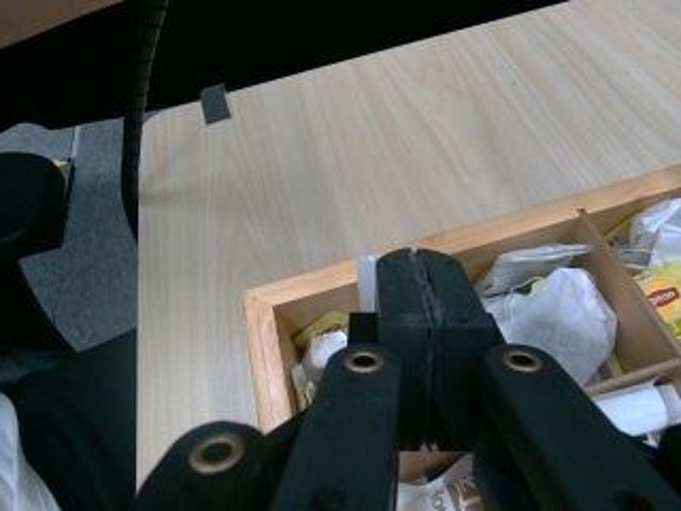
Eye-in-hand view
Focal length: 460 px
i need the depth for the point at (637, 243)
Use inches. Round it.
7 in

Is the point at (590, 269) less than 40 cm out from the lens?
yep

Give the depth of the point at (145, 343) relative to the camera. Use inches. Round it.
11 in

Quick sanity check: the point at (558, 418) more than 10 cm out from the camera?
nope

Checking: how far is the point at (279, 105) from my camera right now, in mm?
386 mm

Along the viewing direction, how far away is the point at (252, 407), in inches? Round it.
10 in

